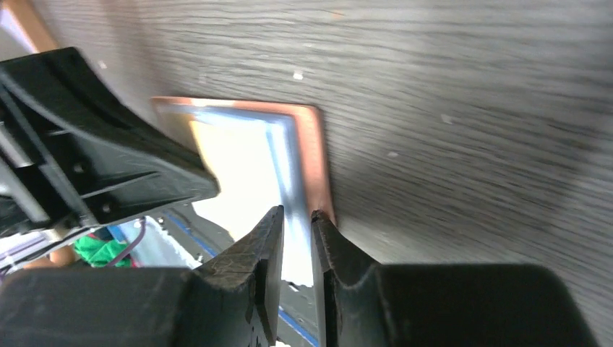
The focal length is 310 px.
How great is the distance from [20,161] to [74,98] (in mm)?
43

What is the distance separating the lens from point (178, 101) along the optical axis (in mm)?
205

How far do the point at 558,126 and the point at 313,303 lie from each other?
0.560 feet

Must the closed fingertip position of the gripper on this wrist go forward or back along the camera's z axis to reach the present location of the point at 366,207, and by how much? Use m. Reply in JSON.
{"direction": "back", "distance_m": 0.019}

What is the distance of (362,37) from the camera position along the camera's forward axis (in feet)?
0.322

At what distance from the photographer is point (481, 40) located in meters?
0.076

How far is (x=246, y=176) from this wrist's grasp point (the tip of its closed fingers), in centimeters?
4.0

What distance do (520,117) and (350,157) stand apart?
2.32 inches

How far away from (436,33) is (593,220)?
61 mm

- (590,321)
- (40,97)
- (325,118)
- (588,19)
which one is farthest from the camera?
(40,97)

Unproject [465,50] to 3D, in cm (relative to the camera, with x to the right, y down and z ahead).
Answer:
(4.2, -3.3, 8.0)

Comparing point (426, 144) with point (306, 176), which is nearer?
point (426, 144)

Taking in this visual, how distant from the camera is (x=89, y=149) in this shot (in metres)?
0.180

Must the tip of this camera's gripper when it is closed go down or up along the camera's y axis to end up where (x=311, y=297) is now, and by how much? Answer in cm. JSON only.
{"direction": "down", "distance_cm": 6.0}

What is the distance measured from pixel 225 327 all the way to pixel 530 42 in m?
0.087

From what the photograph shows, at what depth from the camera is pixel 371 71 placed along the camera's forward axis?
0.101 metres

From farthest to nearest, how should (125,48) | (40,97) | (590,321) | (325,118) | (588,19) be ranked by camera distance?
(125,48), (40,97), (325,118), (590,321), (588,19)

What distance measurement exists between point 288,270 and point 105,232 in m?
0.752

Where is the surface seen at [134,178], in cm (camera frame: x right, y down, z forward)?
(-10.0, 0.1, 18.4)

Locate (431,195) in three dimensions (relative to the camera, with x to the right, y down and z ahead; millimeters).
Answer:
(44, 6, 106)

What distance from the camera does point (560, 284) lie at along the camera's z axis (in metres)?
0.033

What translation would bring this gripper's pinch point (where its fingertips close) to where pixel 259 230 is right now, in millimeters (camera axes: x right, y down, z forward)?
(-12, 0, -40)

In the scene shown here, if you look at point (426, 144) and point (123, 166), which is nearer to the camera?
point (426, 144)

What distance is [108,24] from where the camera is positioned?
0.795ft

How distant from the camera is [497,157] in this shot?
0.281 feet

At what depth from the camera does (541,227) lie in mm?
86

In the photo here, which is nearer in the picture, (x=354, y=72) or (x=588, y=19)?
(x=588, y=19)
